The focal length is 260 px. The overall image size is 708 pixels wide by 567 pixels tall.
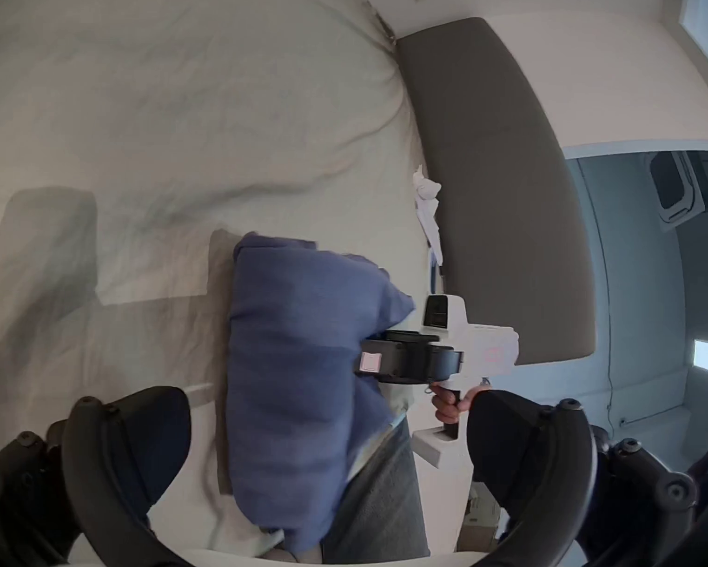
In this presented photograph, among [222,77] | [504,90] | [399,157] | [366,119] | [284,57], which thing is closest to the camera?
[222,77]

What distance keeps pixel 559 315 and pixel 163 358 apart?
86.8 centimetres

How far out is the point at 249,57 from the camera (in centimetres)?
15.9

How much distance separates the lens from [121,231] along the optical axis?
8.8cm

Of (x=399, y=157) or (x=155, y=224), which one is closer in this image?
(x=155, y=224)

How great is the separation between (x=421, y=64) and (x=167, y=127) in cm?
122.2

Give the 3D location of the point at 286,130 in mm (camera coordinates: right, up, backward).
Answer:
(-58, 134, -201)

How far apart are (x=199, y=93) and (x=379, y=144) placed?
1.170ft

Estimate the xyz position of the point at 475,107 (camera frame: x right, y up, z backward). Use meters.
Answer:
(0.460, 0.626, -0.760)

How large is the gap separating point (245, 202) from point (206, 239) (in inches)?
1.67

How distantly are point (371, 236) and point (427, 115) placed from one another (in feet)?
2.666

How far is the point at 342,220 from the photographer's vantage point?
0.277 metres

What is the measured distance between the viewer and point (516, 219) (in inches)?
27.55

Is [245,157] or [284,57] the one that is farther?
[284,57]

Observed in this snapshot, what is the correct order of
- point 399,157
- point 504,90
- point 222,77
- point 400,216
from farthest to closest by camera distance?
1. point 504,90
2. point 399,157
3. point 400,216
4. point 222,77

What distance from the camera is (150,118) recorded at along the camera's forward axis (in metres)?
0.095

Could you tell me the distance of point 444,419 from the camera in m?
0.298

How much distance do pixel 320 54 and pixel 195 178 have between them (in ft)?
0.974

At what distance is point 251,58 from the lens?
16.0cm

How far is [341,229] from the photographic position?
275mm

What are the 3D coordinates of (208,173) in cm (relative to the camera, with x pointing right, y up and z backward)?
(-8.7, 6.5, -13.3)

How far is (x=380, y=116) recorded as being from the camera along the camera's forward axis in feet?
1.511

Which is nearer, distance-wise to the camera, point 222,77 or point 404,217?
point 222,77
